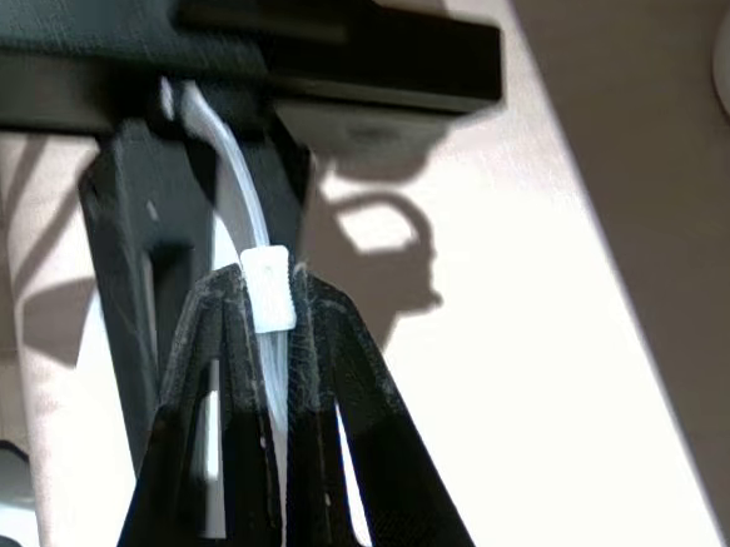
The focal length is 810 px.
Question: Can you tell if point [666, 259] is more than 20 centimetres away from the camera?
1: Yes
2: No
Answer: 1

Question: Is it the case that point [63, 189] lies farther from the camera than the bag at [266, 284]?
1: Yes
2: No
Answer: 1

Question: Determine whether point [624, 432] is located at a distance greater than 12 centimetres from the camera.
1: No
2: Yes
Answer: 2

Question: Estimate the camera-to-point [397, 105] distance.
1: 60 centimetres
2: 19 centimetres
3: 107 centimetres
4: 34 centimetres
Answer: 2

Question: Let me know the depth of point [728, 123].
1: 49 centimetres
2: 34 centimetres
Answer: 2

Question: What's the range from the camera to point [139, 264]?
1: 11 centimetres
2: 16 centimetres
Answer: 2

